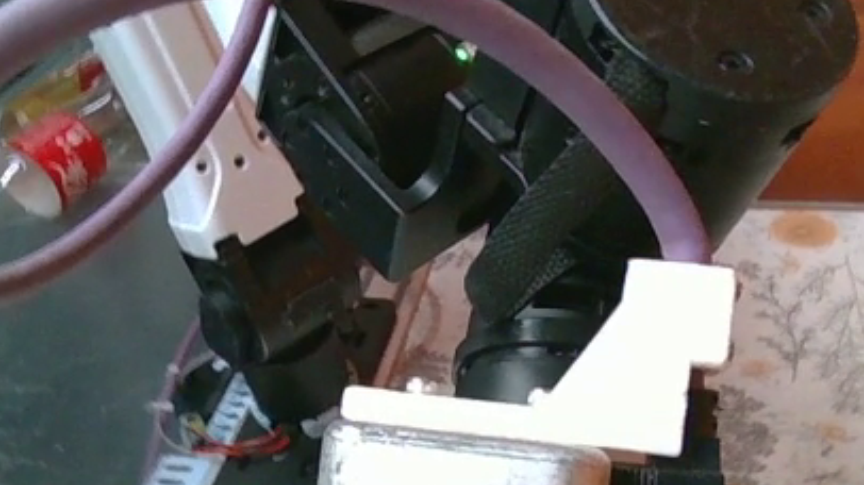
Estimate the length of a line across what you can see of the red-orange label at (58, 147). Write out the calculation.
Real span ≈ 7.1 cm
Edge pixels: (36, 122), (91, 184)
Span in the image = sqrt((91 - 36)^2 + (184 - 122)^2) = 83 px
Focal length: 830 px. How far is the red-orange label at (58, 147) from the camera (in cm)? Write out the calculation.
Depth = focal length * real span / span in the image = 830 * 7.1 / 83 = 71.0 cm
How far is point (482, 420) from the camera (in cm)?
12.1
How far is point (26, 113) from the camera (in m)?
0.79
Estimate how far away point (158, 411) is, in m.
0.56
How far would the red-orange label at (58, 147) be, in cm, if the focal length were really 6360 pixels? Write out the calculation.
Depth = focal length * real span / span in the image = 6360 * 7.1 / 83 = 544.0 cm
